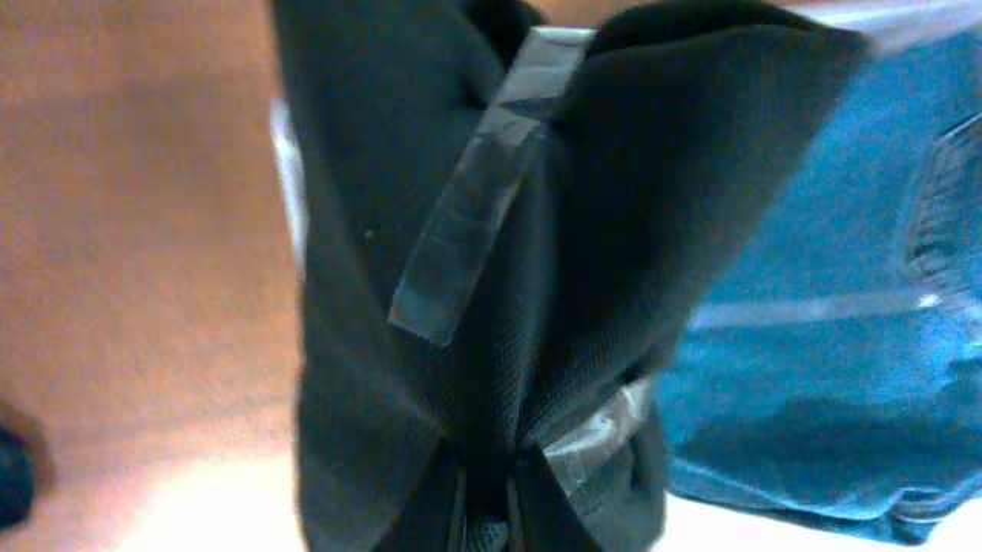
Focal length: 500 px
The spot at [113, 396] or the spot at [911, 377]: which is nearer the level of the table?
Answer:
The spot at [113, 396]
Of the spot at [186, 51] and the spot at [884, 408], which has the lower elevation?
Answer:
The spot at [186, 51]
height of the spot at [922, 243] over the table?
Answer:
About 5.1 inches
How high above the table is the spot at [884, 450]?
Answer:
About 5.0 inches
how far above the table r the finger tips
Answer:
About 10.6 inches
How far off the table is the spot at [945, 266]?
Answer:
About 5.1 inches
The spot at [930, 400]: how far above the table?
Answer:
About 4.9 inches
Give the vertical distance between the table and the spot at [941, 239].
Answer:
About 5.1 inches
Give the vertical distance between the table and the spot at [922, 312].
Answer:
About 4.9 inches
